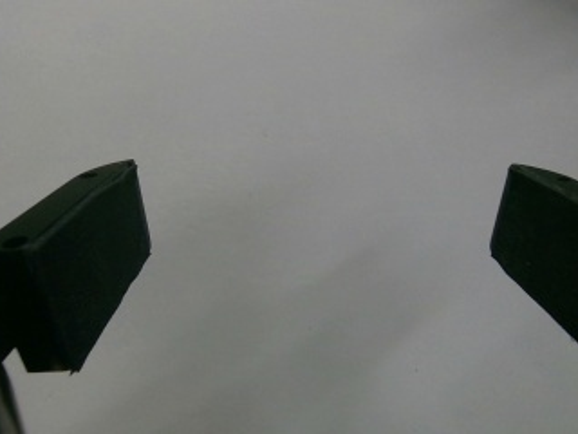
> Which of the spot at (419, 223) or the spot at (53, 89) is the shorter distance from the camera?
spot at (419, 223)
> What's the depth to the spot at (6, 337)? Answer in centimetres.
6.7
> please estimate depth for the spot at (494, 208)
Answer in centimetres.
20.4
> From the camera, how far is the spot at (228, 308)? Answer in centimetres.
17.7
